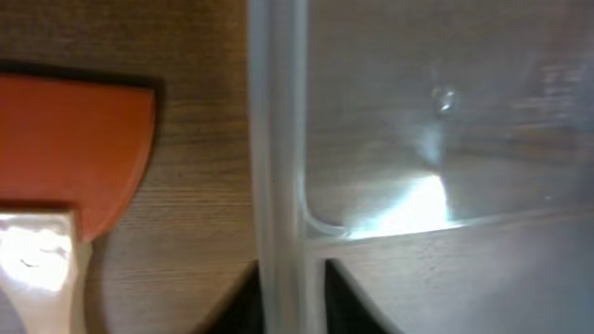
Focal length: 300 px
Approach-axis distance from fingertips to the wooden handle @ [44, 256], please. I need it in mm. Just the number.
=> 28
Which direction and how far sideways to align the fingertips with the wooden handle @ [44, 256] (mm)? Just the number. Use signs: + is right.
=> -109
